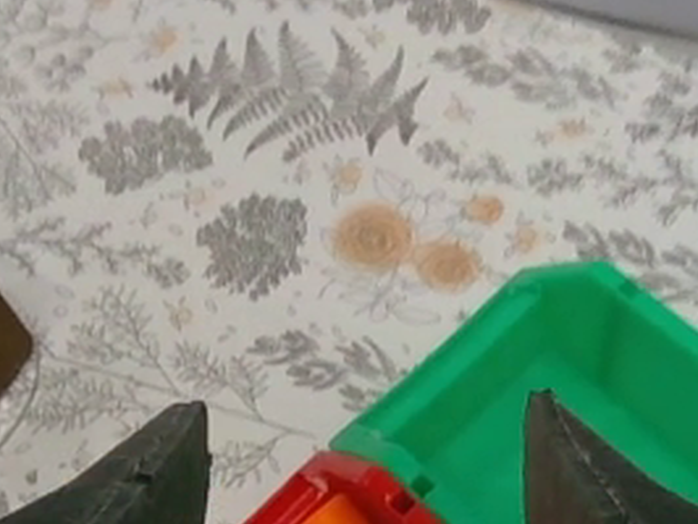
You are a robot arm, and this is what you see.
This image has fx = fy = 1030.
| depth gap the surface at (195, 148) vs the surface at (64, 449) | 93 millimeters |
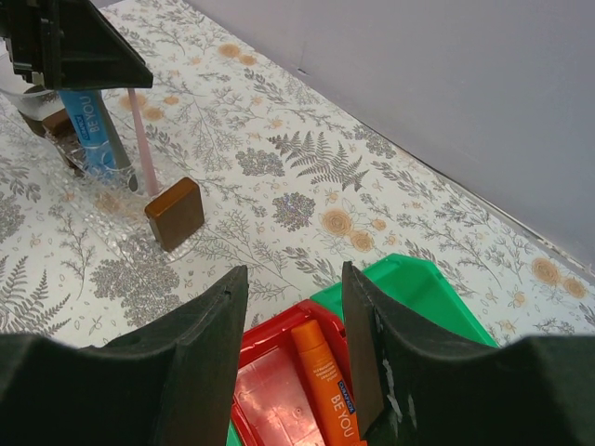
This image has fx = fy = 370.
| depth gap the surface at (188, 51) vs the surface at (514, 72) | 195 millimeters |
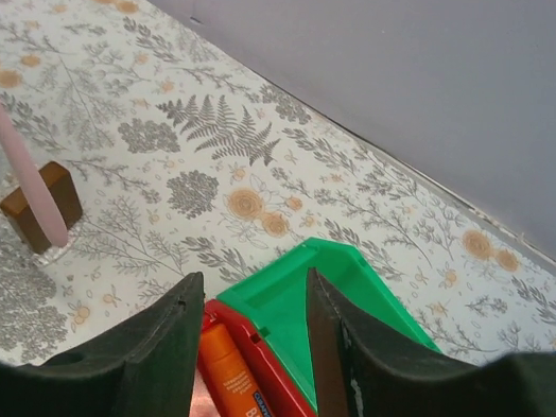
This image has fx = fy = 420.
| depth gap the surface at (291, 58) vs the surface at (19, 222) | 244 millimeters |
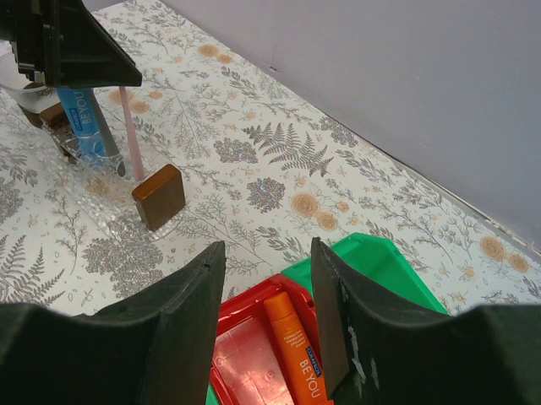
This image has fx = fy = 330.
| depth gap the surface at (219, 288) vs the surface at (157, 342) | 69 millimeters |
